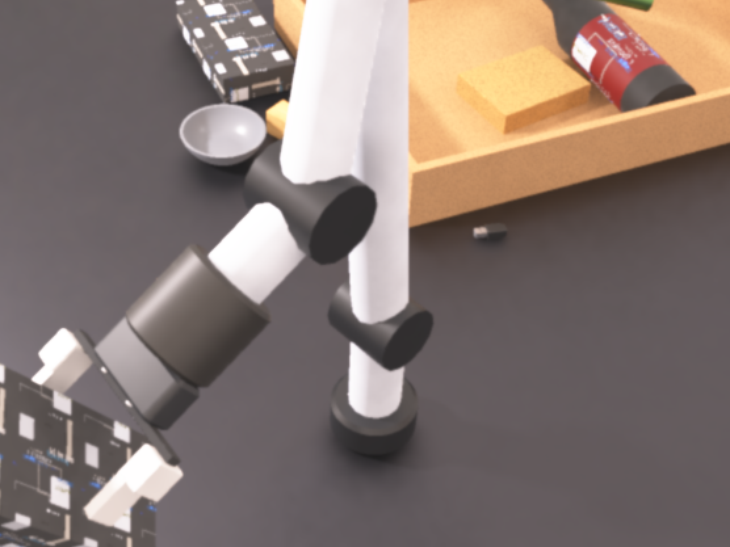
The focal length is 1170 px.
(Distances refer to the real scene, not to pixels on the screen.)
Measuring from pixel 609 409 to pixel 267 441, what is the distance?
0.312m

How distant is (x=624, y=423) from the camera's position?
105.6 centimetres

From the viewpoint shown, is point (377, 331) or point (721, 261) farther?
point (721, 261)

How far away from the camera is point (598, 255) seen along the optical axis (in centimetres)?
121.1

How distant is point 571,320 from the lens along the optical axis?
1.144 metres

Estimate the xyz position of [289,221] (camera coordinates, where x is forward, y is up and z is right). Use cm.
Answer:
(72.2, 3.2, -4.6)

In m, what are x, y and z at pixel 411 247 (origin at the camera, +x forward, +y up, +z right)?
(1.208, 0.027, 0.048)

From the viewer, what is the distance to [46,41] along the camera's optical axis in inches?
56.72

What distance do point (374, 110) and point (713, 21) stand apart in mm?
928

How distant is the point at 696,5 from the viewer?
1.560m

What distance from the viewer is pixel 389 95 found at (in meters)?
0.749

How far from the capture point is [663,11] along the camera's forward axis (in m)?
1.547

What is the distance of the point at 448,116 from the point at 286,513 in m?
0.569

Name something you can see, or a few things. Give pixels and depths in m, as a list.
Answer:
- plug (491, 231): 1.212 m
- bottle (609, 50): 1.357 m
- box (235, 46): 1.387 m
- bowl (222, 134): 1.319 m

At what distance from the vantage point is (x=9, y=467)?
692mm

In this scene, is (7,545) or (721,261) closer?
(7,545)

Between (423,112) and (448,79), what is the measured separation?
7.5 centimetres
